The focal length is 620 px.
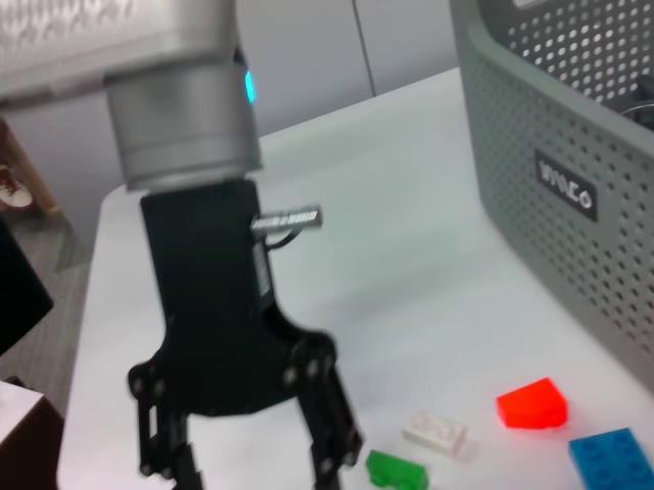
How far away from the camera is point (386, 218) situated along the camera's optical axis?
0.51 m

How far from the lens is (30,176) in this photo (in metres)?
2.31

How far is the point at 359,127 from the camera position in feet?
2.12

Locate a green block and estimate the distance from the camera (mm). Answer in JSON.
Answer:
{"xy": [398, 471], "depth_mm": 320}

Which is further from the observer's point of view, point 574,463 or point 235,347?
point 574,463

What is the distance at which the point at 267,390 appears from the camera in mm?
250

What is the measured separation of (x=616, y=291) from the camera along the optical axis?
31.0 cm

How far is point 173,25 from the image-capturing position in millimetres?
207

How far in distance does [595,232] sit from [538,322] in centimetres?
9.6

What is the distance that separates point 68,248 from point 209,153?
6.861 feet

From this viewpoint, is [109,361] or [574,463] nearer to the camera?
[574,463]

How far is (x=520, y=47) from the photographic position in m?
0.45

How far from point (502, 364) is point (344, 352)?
0.330ft

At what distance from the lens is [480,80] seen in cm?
37.2

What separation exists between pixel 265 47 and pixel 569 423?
504 millimetres

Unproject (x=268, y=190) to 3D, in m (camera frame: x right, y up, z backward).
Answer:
(-0.063, 0.056, -0.597)

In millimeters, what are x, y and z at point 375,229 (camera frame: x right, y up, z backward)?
(34, 16, -503)

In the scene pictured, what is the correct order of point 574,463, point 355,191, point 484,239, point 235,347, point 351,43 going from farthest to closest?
point 351,43 > point 355,191 > point 484,239 > point 574,463 > point 235,347
